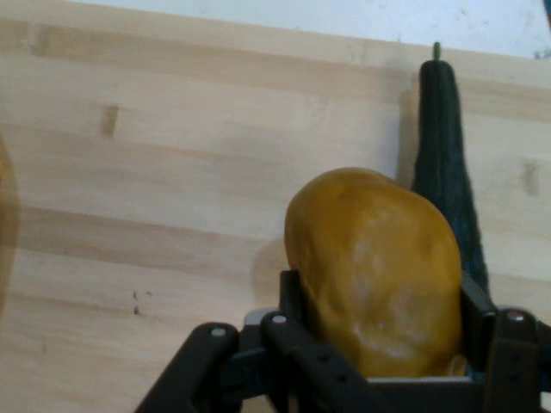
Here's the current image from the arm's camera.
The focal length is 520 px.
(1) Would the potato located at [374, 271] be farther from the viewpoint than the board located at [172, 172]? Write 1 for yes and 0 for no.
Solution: 0
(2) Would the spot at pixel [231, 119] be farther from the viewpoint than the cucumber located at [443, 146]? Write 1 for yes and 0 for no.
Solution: 1
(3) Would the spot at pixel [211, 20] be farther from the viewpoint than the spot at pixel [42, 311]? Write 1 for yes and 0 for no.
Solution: 1
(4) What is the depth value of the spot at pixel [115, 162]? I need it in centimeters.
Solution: ~30.3 centimetres
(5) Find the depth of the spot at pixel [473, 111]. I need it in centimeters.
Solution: ~31.6 centimetres
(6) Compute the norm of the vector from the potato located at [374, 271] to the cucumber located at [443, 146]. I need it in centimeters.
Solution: ~13.7 centimetres
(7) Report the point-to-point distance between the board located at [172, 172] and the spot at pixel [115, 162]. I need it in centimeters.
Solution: ~3.4 centimetres
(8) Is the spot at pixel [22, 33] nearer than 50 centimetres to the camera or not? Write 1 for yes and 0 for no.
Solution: 1
